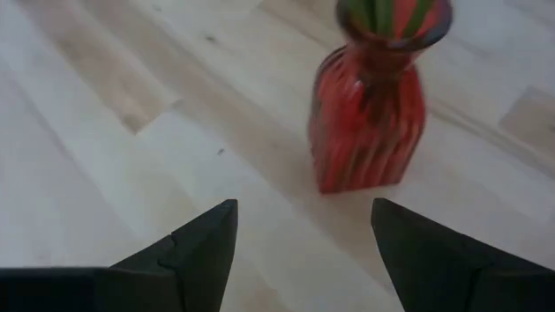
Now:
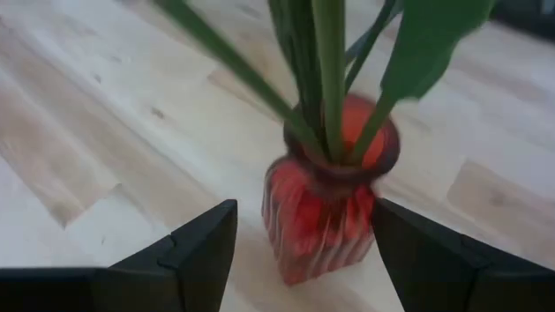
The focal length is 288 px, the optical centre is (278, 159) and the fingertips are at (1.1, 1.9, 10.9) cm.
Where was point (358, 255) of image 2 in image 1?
[395, 172]
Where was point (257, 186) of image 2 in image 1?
[301, 102]
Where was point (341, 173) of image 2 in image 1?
[396, 43]
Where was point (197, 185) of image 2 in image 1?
[246, 101]
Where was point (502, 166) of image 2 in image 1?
out of view
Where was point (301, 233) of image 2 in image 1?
[342, 132]
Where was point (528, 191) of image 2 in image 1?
out of view
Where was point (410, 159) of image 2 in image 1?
[463, 85]
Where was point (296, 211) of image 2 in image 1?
[340, 107]
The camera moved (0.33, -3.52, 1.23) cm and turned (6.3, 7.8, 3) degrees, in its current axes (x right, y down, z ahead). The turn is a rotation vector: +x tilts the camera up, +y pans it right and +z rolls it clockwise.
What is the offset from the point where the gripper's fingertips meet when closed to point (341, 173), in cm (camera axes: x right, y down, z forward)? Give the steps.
In image 1: (396, 43)
Lens distortion: small
With the camera's turn undone = (396, 43) rotated by (-6.3, -7.8, -3) degrees = (344, 78)
Shift in y = 78 − 173 = -95 px
Pixels from centre = 78 − 159 = -81 px
Depth = (focal length × move down − pixels from centre × move ahead) ÷ shift = (288 × (-3.52) − (-81) × 1.23) ÷ (-95) = (-1013.76 − (-99.63)) ÷ (-95) = -914.13 ÷ (-95) = 9.6 cm
Right of the camera = (x − centre x) × depth ÷ focal length = (341 − 278) × 9.6 ÷ 288 = 2.1 cm
Down from the camera = (y − centre y) × depth ÷ focal length = (173 − 159) × 9.6 ÷ 288 = 0.5 cm
Offset = (right, down, depth) − fingertips = (2.1, 0.5, 9.6) − (1.1, 1.9, 10.9) = (1.0, -1.4, -1.3) cm
Is that point where the fingertips would close? maybe
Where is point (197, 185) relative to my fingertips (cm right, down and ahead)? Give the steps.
In image 1: (246, 101)
Lens distortion: small
With the camera's turn undone = (246, 101) rotated by (-6.3, -7.8, -3) degrees = (204, 135)
Shift in y = 135 − 185 = -50 px
Pixels from centre = 135 − 159 = -24 px
Depth = (focal length × move down − pixels from centre × move ahead) ÷ shift = (288 × (-3.52) − (-24) × 1.23) ÷ (-50) = (-1013.76 − (-29.52)) ÷ (-50) = -984.24 ÷ (-50) = 19.7 cm
Right of the camera = (x − centre x) × depth ÷ focal length = (197 − 278) × 19.7 ÷ 288 = -5.5 cm
Down from the camera = (y − centre y) × depth ÷ focal length = (185 − 159) × 19.7 ÷ 288 = 1.8 cm
Offset = (right, down, depth) − fingertips = (-5.5, 1.8, 19.7) − (1.1, 1.9, 10.9) = (-6.6, -0.1, 8.8) cm
Is that point where the fingertips would close? no
